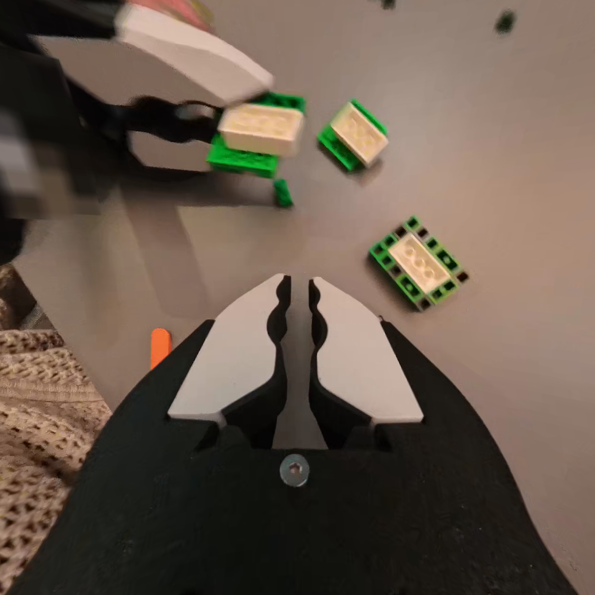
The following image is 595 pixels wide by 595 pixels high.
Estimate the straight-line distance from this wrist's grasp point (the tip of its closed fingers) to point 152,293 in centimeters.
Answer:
13.2

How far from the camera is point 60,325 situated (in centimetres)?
22.4

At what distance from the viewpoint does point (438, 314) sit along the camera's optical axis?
15.5 centimetres

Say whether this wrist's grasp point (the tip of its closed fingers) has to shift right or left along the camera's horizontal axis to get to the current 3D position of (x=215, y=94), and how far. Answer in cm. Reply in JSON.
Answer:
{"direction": "left", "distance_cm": 3.5}

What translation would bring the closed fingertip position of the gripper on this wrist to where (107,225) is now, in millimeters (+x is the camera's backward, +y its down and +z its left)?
(-68, -51, 161)

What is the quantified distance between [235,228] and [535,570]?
19.4 cm

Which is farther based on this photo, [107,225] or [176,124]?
[107,225]

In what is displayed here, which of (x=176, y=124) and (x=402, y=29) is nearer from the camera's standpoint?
(x=176, y=124)

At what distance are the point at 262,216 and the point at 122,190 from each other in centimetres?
12.7

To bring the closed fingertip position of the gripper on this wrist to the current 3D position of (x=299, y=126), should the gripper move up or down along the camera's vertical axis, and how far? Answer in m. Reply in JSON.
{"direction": "up", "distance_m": 0.065}

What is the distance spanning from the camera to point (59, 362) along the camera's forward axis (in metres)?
0.217

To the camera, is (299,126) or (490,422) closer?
(299,126)

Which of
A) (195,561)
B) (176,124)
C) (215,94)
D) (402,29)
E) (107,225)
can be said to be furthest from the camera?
(107,225)

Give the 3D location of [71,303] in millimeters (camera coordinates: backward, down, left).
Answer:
(-221, 5, 200)

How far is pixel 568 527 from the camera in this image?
0.141m

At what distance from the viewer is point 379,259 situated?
0.147 meters

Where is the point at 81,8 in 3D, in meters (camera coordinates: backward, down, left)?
(-0.088, -0.102, 0.076)

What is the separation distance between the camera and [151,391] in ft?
0.224

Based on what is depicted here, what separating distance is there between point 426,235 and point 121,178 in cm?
23.8

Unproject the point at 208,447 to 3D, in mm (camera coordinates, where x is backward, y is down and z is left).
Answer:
(-61, 37, 22)

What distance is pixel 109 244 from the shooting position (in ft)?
0.694

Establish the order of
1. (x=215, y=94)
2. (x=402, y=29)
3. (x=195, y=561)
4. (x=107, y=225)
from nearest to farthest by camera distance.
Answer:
(x=195, y=561) < (x=215, y=94) < (x=402, y=29) < (x=107, y=225)

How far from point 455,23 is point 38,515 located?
38.6cm

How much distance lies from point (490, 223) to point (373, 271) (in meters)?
0.072

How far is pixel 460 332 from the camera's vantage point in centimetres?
15.3

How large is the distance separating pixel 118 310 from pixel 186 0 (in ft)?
0.659

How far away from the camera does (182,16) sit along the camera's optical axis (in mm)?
106
